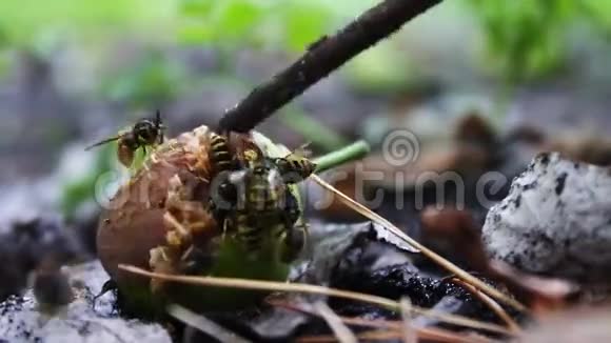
Does the pine needle near (315, 289) fall at a range of less than 32 cm from the camera?
(1) Yes
(2) No

(1)

How far is the pine needle near (315, 289) located from the spot at pixel (212, 254)?
(1) 1.0 cm
(2) 2.0 cm

(2)

Let me know the depth of the spot at pixel (212, 254).
(1) 23.5 cm
(2) 11.9 cm
(3) 6.0 cm
(4) 46.4 cm

(1)

How far away from the viewer does the spot at pixel (559, 226) sit?
(1) 22.9 cm
(2) 15.1 cm

(1)

What is the Euclidean distance between the spot at pixel (390, 284) and the spot at pixel (471, 251) (cm)?

2.2 cm.

Give me the range from the camera to the spot at pixel (390, 284).
(1) 55.4 cm
(2) 11.7 cm
(3) 25.4 cm

(3)

